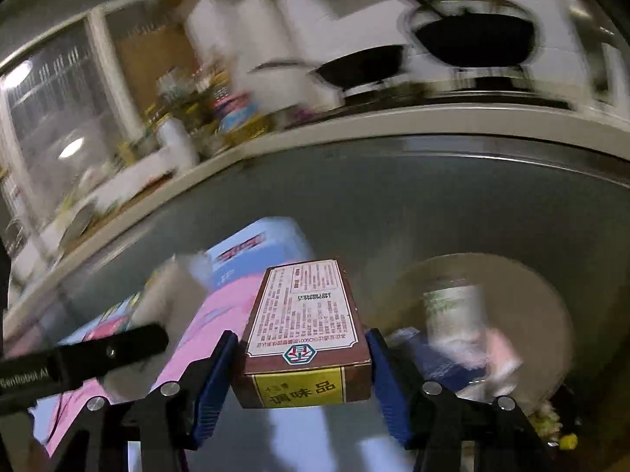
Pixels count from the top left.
Input: How much is the width of the seasoning box at <303, 348>? Roughly is fine.
Output: 0.05 meters
Input: distance camera the seasoning box at <303, 348>
Roughly is fine.
Output: 0.11 meters
